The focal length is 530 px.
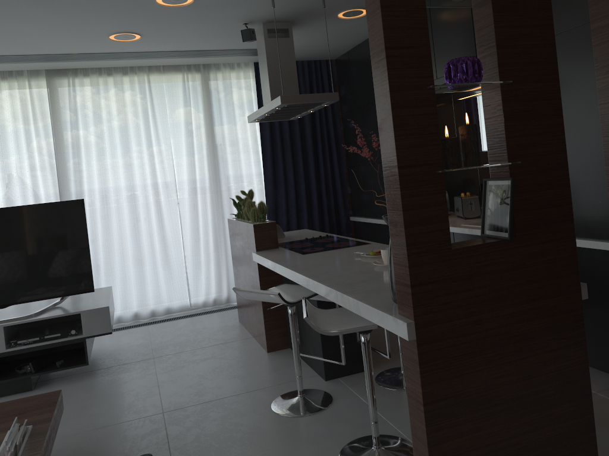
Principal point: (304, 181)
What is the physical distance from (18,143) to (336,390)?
12.5ft

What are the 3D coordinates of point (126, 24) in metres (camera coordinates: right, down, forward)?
(-1.33, -1.17, 3.91)

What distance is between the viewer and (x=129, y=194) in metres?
5.25

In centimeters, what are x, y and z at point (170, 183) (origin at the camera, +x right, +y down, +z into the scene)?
(-138, 2, 542)

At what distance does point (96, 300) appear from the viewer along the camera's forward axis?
402 centimetres

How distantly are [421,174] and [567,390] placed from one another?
39.9 inches

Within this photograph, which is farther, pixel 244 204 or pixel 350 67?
pixel 350 67

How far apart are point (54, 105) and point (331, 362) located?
12.0 ft

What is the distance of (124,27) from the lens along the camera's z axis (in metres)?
3.99

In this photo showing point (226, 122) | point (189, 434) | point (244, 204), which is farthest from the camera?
point (226, 122)

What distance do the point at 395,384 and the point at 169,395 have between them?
4.64 ft

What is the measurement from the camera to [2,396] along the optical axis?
359cm

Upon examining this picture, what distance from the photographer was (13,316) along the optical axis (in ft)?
12.3

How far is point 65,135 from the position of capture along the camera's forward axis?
5.12m

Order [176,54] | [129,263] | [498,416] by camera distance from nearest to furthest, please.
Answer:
[498,416] < [176,54] < [129,263]

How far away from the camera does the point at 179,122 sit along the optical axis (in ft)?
17.9

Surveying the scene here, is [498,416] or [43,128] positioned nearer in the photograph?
[498,416]

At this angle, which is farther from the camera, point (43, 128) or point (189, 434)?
point (43, 128)

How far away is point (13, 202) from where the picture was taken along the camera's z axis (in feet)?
16.3

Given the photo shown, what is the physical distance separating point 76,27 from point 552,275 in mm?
3546

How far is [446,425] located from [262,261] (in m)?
1.99

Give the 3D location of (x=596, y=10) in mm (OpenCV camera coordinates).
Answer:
(1419, -831, 2551)

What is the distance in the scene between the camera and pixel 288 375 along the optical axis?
3.42 m
